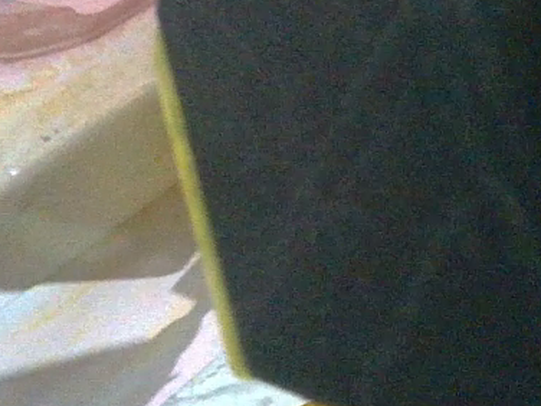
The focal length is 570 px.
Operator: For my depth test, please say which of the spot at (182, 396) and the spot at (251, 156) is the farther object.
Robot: spot at (182, 396)
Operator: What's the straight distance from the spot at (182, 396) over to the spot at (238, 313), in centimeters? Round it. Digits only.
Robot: 10
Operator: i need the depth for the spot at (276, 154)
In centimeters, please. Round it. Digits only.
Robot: 4
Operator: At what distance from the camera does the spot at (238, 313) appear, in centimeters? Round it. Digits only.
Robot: 4
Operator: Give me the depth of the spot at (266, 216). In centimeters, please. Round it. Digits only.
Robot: 4
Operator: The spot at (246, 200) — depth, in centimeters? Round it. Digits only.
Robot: 4
